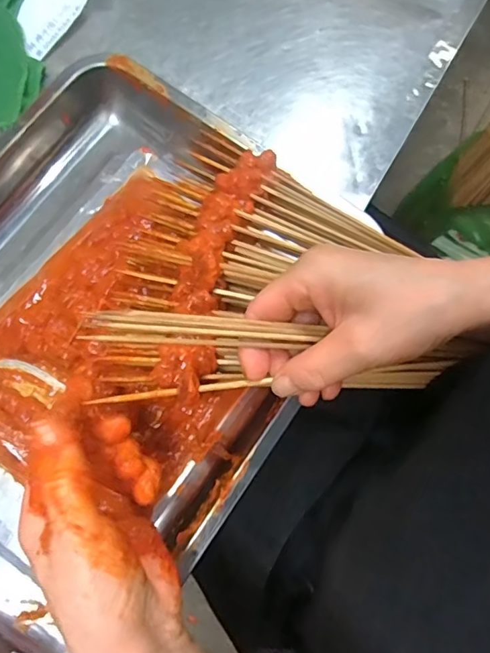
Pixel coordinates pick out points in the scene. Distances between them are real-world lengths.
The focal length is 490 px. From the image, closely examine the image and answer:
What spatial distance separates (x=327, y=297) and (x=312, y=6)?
361 mm

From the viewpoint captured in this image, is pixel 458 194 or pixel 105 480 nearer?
pixel 105 480

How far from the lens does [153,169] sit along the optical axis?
1.292ft

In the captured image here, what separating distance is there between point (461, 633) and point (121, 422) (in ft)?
0.589

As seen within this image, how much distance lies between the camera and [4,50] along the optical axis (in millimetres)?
404

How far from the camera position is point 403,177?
44.83 inches

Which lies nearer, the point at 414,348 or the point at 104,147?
the point at 414,348

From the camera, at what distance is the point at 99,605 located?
0.698 feet

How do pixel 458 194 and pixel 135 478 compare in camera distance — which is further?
pixel 458 194

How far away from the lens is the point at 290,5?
1.487 feet

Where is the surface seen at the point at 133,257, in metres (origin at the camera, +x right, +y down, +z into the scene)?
(-0.082, -0.052, 0.353)

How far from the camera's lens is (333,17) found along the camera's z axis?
451 mm

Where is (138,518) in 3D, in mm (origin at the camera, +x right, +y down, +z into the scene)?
(-60, 107, 277)

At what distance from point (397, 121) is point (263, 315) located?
0.278 metres

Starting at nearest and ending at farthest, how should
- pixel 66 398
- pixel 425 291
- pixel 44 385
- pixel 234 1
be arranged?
pixel 425 291 < pixel 66 398 < pixel 44 385 < pixel 234 1

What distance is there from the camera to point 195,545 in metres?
0.304

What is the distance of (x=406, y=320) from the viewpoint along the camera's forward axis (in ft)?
0.767

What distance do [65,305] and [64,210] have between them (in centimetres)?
9.0

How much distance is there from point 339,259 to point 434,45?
340mm

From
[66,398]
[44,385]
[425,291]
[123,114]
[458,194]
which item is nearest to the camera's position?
[425,291]

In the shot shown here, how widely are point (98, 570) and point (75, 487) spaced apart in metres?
0.036

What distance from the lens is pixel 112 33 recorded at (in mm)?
434

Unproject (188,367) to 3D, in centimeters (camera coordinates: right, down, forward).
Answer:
(-3.1, 2.1, 26.3)
